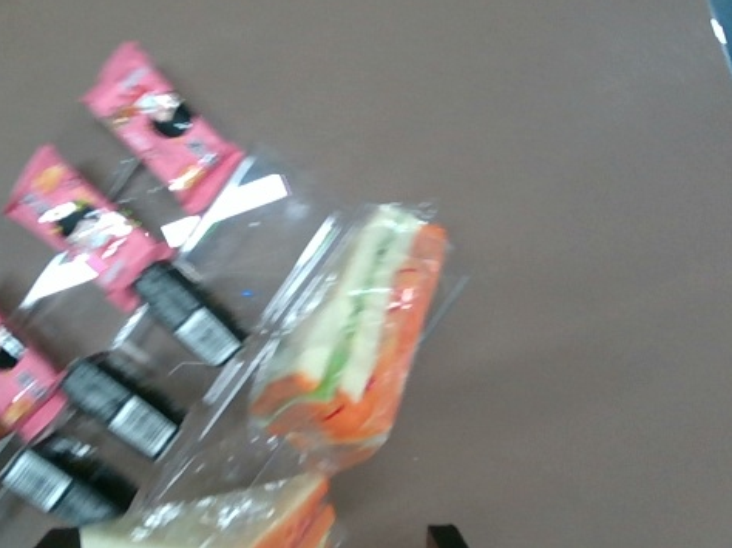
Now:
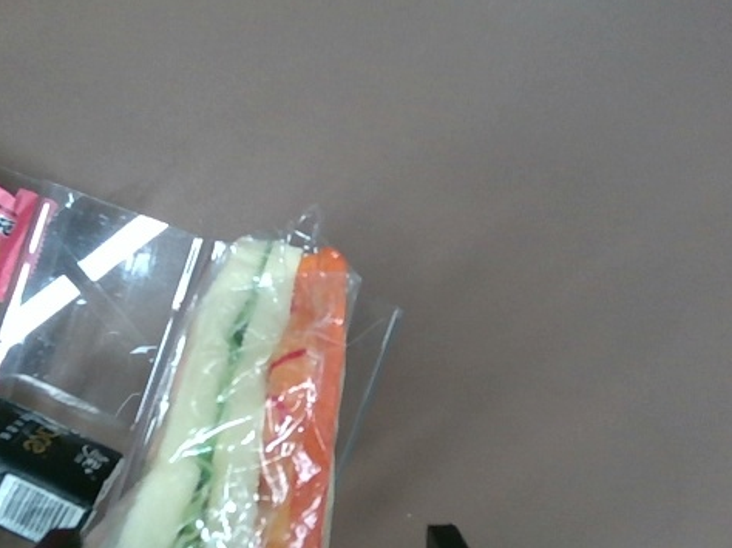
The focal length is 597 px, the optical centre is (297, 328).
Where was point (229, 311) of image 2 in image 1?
[378, 238]
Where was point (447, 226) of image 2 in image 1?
[503, 253]
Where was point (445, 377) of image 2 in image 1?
[472, 363]
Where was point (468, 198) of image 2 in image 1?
[524, 237]
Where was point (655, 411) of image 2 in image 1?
[623, 436]
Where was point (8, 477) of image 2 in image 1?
[199, 311]
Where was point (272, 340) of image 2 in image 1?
[401, 259]
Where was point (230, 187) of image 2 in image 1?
[357, 182]
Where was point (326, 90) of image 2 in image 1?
[443, 133]
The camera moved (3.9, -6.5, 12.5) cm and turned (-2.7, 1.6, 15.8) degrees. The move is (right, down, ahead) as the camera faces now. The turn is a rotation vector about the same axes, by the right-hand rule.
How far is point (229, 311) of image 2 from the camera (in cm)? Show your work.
Same point in image 1: (378, 238)
Lens distortion: small
With the camera's turn undone = (378, 238) rotated by (2.7, -1.6, -15.8) degrees = (330, 193)
Shift in y = 193 − 311 = -118 px
Pixels from centre = 193 − 328 = -135 px
Depth = (focal length × move down − pixels from centre × move ahead) / shift = (597 × (-6.5) − (-135) × 12.5) / (-118) = (-3880.5 − (-1687.5)) / (-118) = -2193 / (-118) = 18.6 cm
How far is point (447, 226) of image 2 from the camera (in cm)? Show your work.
Same point in image 1: (503, 253)
Lens distortion: small
With the camera's turn undone = (503, 253) rotated by (2.7, -1.6, -15.8) degrees = (455, 174)
Shift in y = 174 − 226 = -52 px
Pixels from centre = 174 − 328 = -154 px
Depth = (focal length × move down − pixels from centre × move ahead) / shift = (597 × (-6.5) − (-154) × 12.5) / (-52) = (-3880.5 − (-1925)) / (-52) = -1955.5 / (-52) = 37.6 cm
